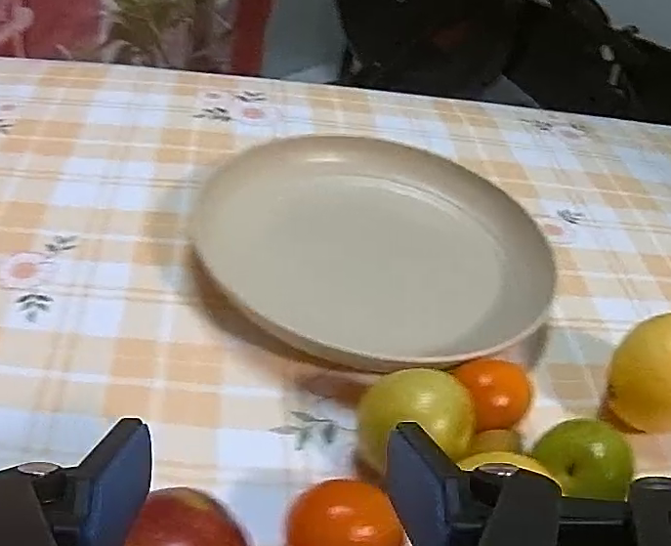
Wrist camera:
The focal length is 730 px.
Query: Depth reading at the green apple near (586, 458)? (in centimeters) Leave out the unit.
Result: 26.4
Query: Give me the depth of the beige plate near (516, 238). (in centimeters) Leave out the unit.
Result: 42.1
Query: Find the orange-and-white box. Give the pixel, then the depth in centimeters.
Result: not in the image
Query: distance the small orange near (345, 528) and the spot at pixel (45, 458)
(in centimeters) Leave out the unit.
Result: 12.4
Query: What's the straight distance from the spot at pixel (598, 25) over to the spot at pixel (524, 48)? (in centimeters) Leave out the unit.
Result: 35.1
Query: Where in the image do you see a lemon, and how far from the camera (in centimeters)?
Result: (667, 372), 30.6 centimetres
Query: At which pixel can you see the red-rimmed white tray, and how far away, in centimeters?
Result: no red-rimmed white tray visible
